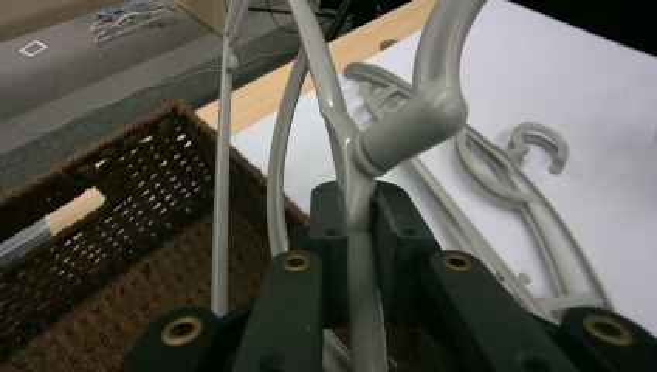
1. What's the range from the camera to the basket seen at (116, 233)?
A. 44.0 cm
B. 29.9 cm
B.
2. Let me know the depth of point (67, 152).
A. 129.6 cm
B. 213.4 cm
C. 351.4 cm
A.
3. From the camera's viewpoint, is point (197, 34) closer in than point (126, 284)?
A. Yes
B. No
B.
